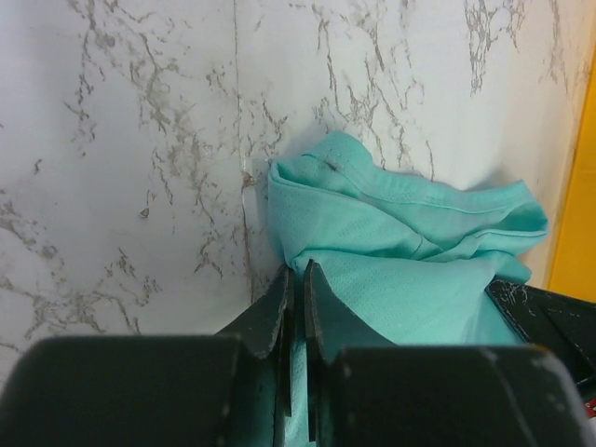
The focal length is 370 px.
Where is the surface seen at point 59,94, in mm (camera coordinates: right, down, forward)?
(-62, -33, 92)

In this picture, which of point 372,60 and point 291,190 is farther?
point 372,60

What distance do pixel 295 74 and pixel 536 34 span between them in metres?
0.20

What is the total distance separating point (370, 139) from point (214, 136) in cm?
7.5

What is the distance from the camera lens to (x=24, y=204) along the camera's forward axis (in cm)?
9.3

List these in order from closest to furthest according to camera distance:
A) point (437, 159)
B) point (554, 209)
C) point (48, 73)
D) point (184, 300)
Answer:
point (48, 73)
point (184, 300)
point (437, 159)
point (554, 209)

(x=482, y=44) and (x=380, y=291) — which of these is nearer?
(x=380, y=291)

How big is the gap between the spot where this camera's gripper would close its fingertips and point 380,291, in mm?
42

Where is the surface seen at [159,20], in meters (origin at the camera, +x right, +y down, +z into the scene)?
(-0.040, -0.057, 0.102)

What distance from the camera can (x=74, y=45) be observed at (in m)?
0.09

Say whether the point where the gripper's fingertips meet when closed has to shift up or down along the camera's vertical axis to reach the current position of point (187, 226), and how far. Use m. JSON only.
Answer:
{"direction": "up", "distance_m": 0.018}

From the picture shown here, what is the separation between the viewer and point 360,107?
0.16 meters

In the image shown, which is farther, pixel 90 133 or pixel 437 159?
pixel 437 159

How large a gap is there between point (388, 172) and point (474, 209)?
0.261ft

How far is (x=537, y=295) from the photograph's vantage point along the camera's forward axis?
0.844 feet

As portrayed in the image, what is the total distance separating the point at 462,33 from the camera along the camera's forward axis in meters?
0.19

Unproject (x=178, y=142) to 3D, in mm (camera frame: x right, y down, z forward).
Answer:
(-39, -26, 113)

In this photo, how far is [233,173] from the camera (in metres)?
0.13

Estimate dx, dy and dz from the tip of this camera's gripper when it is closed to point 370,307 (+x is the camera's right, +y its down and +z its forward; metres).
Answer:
(0.032, 0.019, 0.014)

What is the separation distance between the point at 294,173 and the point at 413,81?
0.08 metres

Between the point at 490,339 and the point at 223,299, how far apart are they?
0.674 ft

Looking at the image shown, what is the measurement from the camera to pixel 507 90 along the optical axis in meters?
0.23

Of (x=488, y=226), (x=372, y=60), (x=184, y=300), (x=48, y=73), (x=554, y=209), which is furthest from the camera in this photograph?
(x=554, y=209)

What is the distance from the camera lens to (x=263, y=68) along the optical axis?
12.4cm

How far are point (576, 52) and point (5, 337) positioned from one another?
1.257ft

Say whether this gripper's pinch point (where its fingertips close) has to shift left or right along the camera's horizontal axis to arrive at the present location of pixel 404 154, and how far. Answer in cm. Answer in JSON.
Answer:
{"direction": "right", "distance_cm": 5.2}

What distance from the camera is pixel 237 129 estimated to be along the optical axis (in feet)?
0.41
